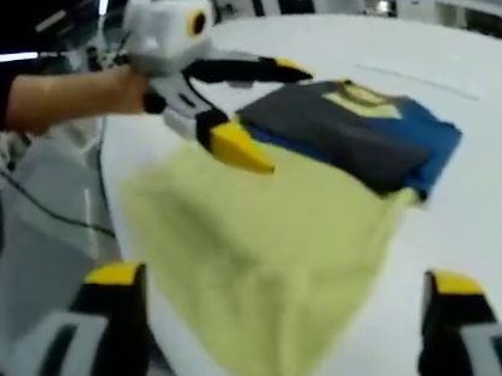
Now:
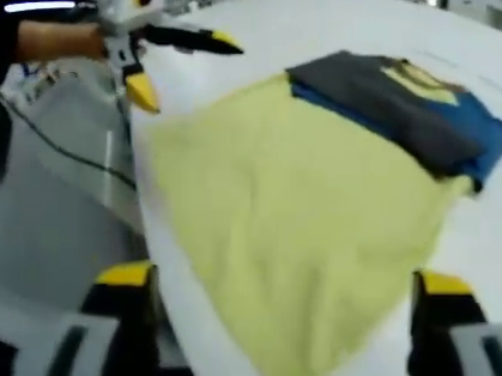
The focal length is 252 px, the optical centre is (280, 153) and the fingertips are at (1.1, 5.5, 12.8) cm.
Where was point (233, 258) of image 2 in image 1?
[205, 293]
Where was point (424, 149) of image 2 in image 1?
[368, 169]
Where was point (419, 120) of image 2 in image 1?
[362, 140]
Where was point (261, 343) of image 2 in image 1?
[239, 363]
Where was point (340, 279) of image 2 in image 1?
[300, 300]
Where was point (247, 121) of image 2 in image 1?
[205, 166]
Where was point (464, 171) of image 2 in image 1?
[407, 184]
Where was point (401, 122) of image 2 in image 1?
[345, 146]
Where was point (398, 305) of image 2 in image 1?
[355, 318]
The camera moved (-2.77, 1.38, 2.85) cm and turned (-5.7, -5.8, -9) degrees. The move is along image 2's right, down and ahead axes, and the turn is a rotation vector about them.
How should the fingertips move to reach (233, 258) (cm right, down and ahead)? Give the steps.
Same point in image 1: (205, 293)
Lens distortion: too large to triangulate
Estimated depth ≈ 18.9 cm
Right of the camera ≈ -3.8 cm
Down from the camera ≈ 8.5 cm
From the fingertips = (right, down, depth) - fingertips = (-3.8, 8.5, 18.9) - (1.1, 5.5, 12.8) = (-4.9, 3.0, 6.1) cm
If I closed now, would that point be between the fingertips? no
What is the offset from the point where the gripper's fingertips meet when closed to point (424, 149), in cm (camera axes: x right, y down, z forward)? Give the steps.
Same point in image 1: (368, 169)
Lens distortion: too large to triangulate
Estimated depth ≈ 23.2 cm
Right of the camera ≈ 15.1 cm
Down from the camera ≈ -0.4 cm
From the fingertips = (right, down, depth) - fingertips = (15.1, -0.4, 23.2) - (1.1, 5.5, 12.8) = (14.0, -5.9, 10.4) cm
If I closed now, would that point be between the fingertips? no
